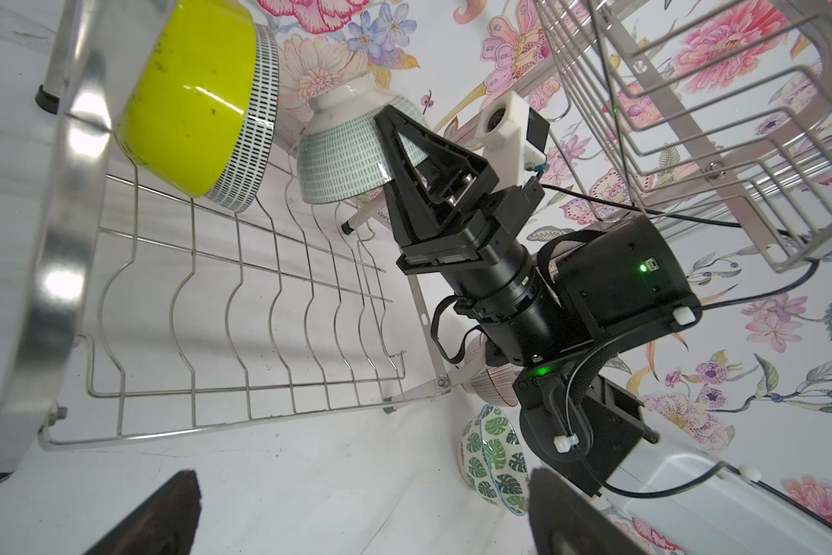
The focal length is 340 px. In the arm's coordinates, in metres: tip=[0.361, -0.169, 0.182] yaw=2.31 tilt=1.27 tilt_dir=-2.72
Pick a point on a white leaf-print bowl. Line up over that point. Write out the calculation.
White leaf-print bowl: at (483, 466)
Spot straight below the gripper: (135, 544)
Offset right in the image: about 0.332 m
Offset up in the image: about 0.085 m
Image right, in the arm's axes = (cos(yaw), sin(yaw)) = (cos(2.31), sin(2.31)) = (-0.674, 0.739)
Image up, in the arm's axes = (-sin(yaw), cos(yaw)) = (-0.739, -0.674)
Move = offset right * image right + offset up * image up = 0.332 * (-0.674, 0.739) + 0.085 * (-0.739, -0.674) = (-0.287, 0.188) m
Target = tip + move = (0.361, -0.169) + (-0.287, 0.188) = (0.074, 0.019) m
Length of the move = sqrt((-0.287)^2 + 0.188^2) = 0.343 m
Lined up already (within 0.02 m)? 0.343 >= 0.02, so no
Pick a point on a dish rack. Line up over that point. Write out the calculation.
Dish rack: at (300, 375)
Spot straight below the gripper: (135, 544)
Offset right in the image: about 0.093 m
Offset up in the image: about 0.126 m
Image right, in the arm's axes = (cos(yaw), sin(yaw)) = (cos(2.31), sin(2.31)) = (-0.674, 0.739)
Image up, in the arm's axes = (-sin(yaw), cos(yaw)) = (-0.739, -0.674)
Move = offset right * image right + offset up * image up = 0.093 * (-0.674, 0.739) + 0.126 * (-0.739, -0.674) = (-0.156, -0.016) m
Target = tip + move = (0.361, -0.169) + (-0.156, -0.016) = (0.205, -0.185) m
Length of the move = sqrt((-0.156)^2 + (-0.016)^2) = 0.157 m
Lined up already (within 0.02 m)? 0.157 >= 0.02, so no
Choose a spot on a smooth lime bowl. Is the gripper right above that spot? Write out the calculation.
Smooth lime bowl: at (178, 130)
Spot straight below the gripper: (135, 544)
Offset right in the image: about -0.077 m, ignoring height (the point only appears right of the landing spot because of the viewpoint)
Offset up in the image: about 0.160 m
Image right, in the arm's axes = (cos(yaw), sin(yaw)) = (cos(2.31), sin(2.31)) = (-0.674, 0.739)
Image up, in the arm's axes = (-sin(yaw), cos(yaw)) = (-0.739, -0.674)
Move = offset right * image right + offset up * image up = -0.077 * (-0.674, 0.739) + 0.160 * (-0.739, -0.674) = (-0.066, -0.165) m
Target = tip + move = (0.361, -0.169) + (-0.066, -0.165) = (0.295, -0.334) m
Length of the move = sqrt((-0.066)^2 + (-0.165)^2) = 0.178 m
Lined up (within 0.02 m)? 0.178 >= 0.02, so no
